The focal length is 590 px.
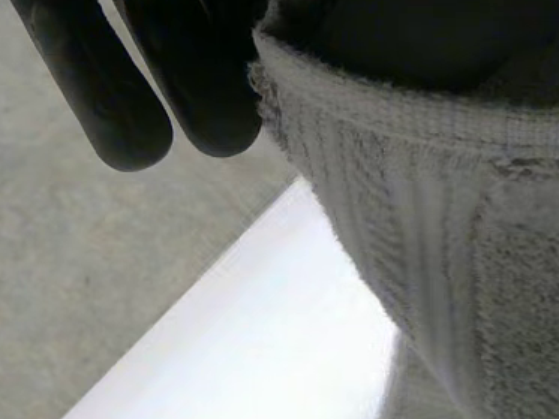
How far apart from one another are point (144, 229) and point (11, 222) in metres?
0.158

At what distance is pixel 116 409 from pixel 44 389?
0.434 feet

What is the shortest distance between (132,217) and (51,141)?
137 mm

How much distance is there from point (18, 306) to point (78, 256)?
87mm

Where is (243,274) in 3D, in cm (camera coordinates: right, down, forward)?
(-4.2, 7.6, 70.7)

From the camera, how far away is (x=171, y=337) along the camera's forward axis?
706 millimetres

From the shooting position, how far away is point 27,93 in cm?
70.9

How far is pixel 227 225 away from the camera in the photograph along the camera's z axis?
0.806 metres

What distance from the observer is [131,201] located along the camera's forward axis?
2.488ft

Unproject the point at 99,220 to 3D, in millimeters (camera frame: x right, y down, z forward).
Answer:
(-226, 13, 745)

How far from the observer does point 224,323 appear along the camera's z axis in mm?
641

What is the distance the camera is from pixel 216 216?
0.801 meters

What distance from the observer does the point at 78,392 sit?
0.741 metres

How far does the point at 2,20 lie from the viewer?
694 millimetres

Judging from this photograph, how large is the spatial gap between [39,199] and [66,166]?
51 mm

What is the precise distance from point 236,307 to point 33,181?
0.294 m

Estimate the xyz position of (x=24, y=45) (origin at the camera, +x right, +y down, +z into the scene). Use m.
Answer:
(-0.310, -0.200, 0.705)

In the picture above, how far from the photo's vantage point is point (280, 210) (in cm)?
78.8
